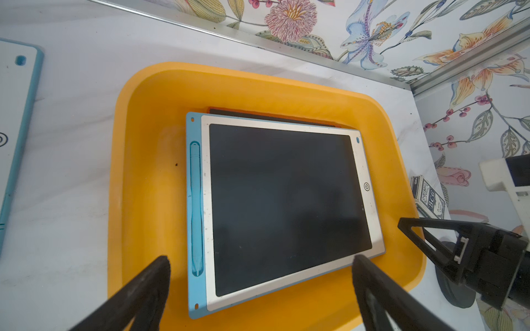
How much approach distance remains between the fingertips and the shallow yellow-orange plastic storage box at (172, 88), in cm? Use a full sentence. Moving straight along its axis, the tool tip reaches the level of the shallow yellow-orange plastic storage box at (172, 88) after 12.8 cm.
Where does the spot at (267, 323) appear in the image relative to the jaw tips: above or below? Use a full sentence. The spot at (267, 323) appears below the jaw tips in the image.
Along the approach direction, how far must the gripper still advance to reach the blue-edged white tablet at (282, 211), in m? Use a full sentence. In the gripper's forward direction, the gap from the tips to the blue-edged white tablet at (282, 211) measures 0.116 m.
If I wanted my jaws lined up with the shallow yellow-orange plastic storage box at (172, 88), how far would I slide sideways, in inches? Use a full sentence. The lateral shift required before the jaws line up with the shallow yellow-orange plastic storage box at (172, 88) is 3.5 in left.
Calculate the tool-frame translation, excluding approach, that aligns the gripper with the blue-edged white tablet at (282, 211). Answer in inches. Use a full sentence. The in-plane displacement from the gripper axis to the blue-edged white tablet at (282, 211) amounts to 1.0 in right and 2.6 in down.
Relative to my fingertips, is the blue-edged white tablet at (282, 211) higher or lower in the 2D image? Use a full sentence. In the 2D image, the blue-edged white tablet at (282, 211) appears higher than the fingertips.
